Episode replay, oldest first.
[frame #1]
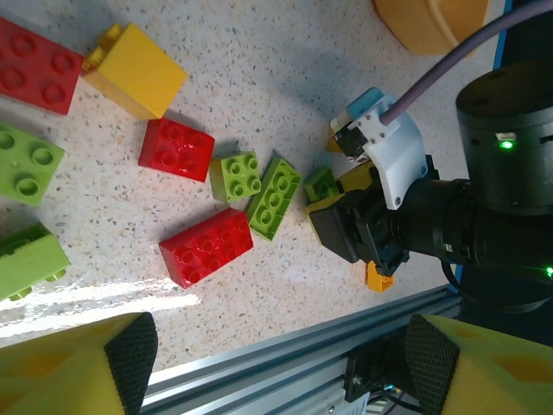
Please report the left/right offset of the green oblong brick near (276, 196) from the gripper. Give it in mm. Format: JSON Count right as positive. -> {"right_mm": -4}
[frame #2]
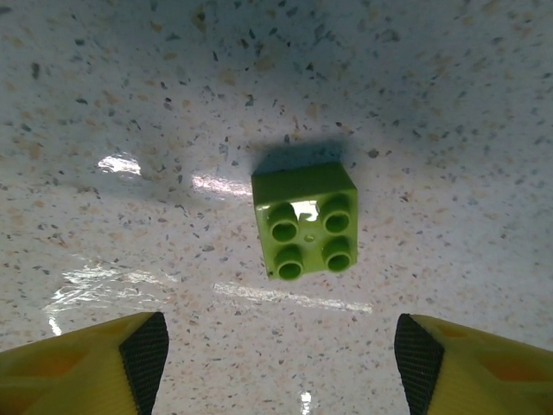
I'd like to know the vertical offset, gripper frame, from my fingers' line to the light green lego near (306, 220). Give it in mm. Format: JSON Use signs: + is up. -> {"up_mm": 22}
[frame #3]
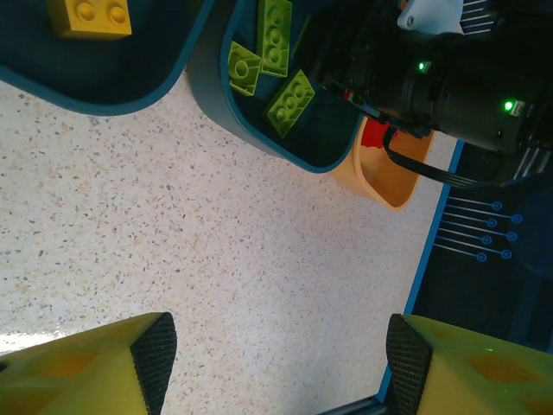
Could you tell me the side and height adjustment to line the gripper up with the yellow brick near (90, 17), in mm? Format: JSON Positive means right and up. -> {"right_mm": -102, "up_mm": 82}
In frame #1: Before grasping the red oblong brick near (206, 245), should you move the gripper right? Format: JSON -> {"estimate": false}
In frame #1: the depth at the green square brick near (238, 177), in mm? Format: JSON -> {"estimate_mm": 243}
